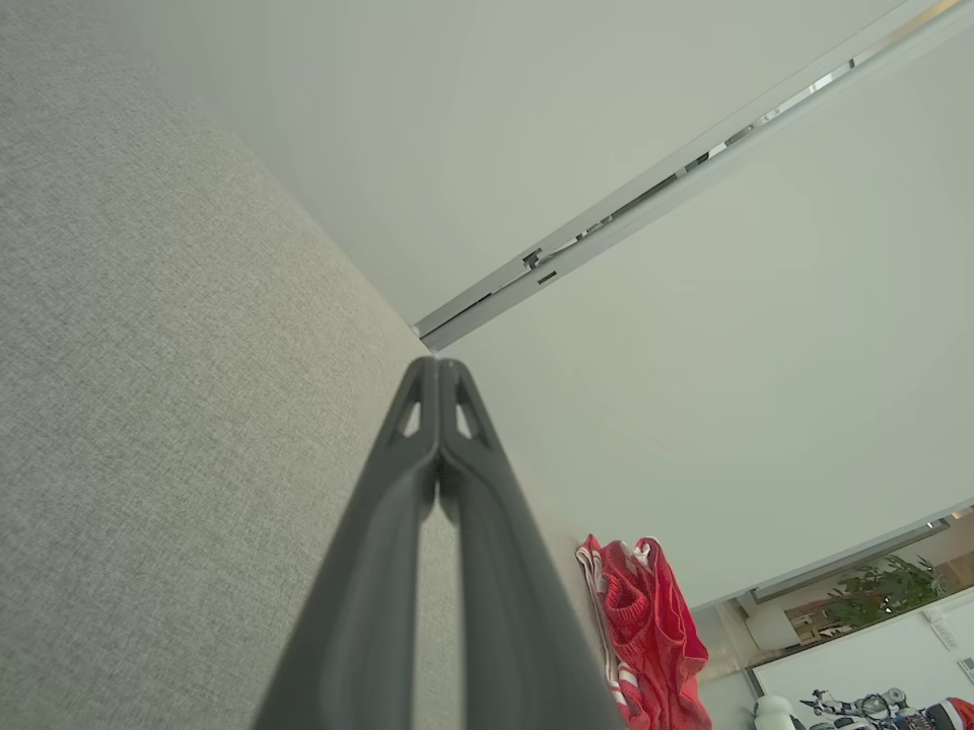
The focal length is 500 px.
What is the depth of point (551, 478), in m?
1.090
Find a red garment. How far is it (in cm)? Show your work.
Position in the image: (648, 616)
Opposite edges: (612, 641), (693, 621)
Apparent span = √((693 - 612)² + (641 - 621)²) = 83 px
Physical span ≈ 8.3 cm
Distance from the camera = focal length · physical span / apparent span = 500 · 8.3 / 83 = 50.0 cm
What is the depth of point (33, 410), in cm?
17.0
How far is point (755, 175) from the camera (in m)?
0.761
